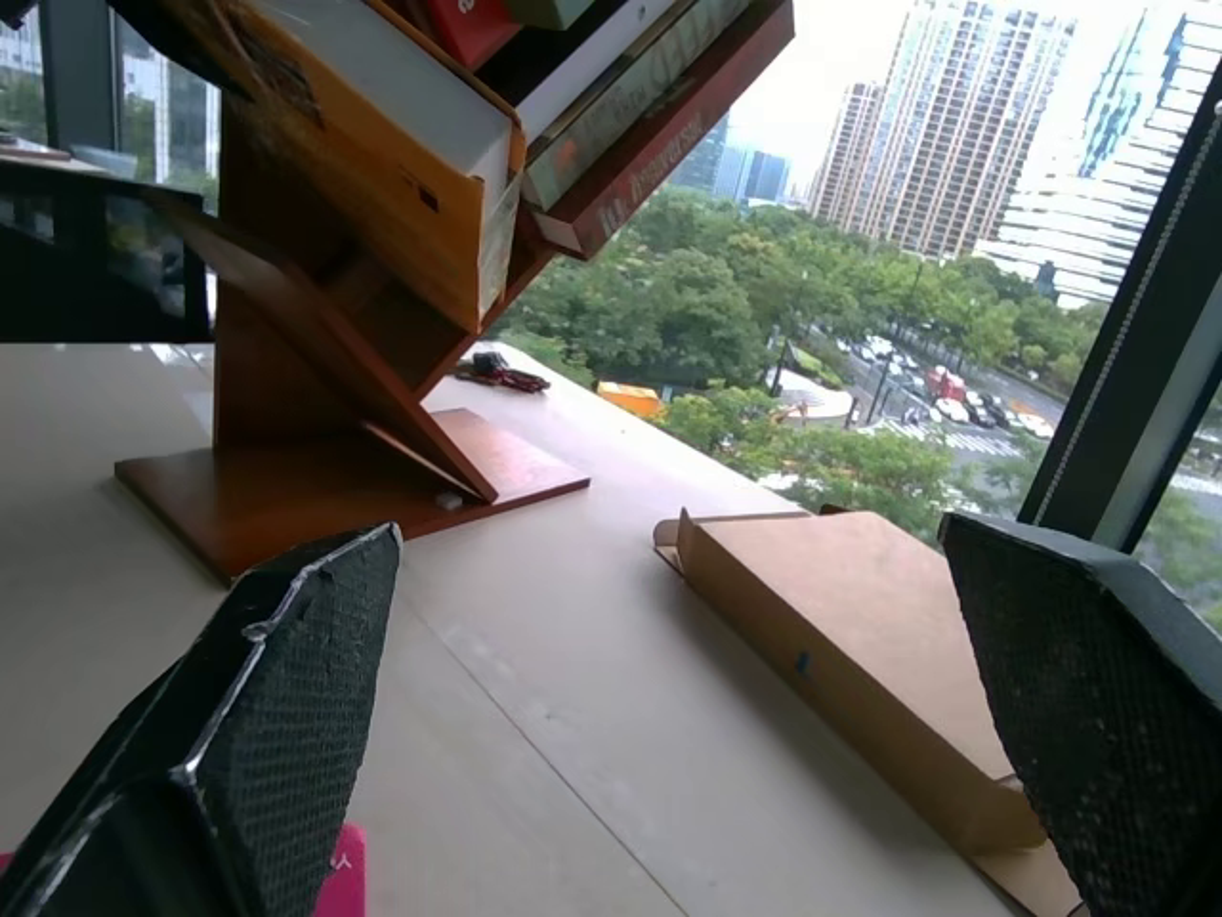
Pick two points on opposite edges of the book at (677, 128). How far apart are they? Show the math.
Physical span ≈ 2.9 cm
Opposite edges: (655, 106), (694, 146)
Apparent span = √((694 - 655)² + (146 - 106)²) = 56 px
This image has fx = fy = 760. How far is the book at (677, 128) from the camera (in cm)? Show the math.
Depth = focal length × physical span / apparent span = 760 × 2.9 / 56 = 39.4 cm
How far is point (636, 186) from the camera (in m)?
0.397
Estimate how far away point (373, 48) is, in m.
0.229
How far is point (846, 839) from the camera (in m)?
0.309
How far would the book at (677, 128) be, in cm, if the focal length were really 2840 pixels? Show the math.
Depth = focal length × physical span / apparent span = 2840 × 2.9 / 56 = 147.1 cm
